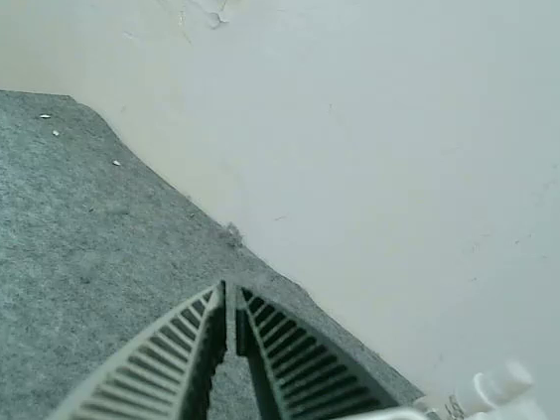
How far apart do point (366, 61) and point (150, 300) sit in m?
0.32

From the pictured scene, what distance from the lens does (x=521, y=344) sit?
1.505 feet

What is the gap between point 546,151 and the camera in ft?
1.41

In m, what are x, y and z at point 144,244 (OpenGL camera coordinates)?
(-0.114, -0.029, -0.377)

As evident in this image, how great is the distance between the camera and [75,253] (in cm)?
32.7

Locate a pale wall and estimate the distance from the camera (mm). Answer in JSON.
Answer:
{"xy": [380, 132], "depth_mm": 471}

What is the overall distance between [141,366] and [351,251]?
42.7cm

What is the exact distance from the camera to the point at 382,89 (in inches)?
18.43

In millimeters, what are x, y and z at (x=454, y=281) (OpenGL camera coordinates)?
(183, -75, -470)

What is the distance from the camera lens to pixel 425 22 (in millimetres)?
446

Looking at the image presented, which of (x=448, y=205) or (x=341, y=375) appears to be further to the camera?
(x=448, y=205)

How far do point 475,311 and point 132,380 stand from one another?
453mm

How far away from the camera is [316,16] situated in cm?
48.0

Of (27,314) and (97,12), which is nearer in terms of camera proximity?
(27,314)

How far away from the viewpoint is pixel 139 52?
55.8cm

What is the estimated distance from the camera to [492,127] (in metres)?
0.44

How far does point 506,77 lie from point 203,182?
0.35 m

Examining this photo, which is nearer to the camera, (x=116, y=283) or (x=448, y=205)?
(x=116, y=283)
